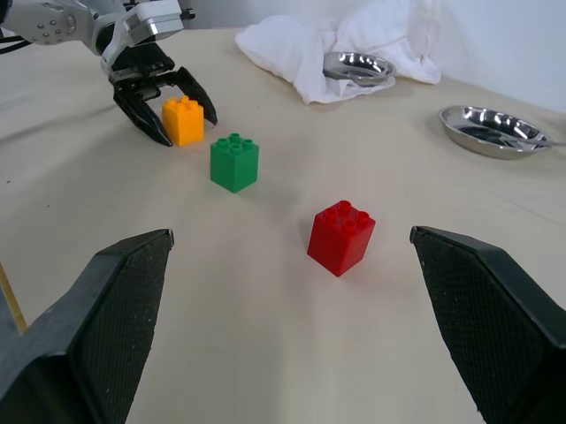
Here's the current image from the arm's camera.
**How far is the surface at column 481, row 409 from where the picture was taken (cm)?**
In camera coordinates, the surface at column 481, row 409 has a depth of 7.1 centimetres.

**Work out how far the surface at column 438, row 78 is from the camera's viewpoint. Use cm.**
The surface at column 438, row 78 is at a depth of 68.7 centimetres.

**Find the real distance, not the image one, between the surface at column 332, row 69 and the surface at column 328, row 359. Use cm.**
The surface at column 332, row 69 and the surface at column 328, row 359 sit about 56.9 centimetres from each other.

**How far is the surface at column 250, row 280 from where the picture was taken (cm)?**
The depth of the surface at column 250, row 280 is 23.7 centimetres.

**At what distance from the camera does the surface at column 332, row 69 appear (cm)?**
Relative to the camera, the surface at column 332, row 69 sits at a depth of 64.2 centimetres.

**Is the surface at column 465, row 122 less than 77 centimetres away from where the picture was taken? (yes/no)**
Yes.

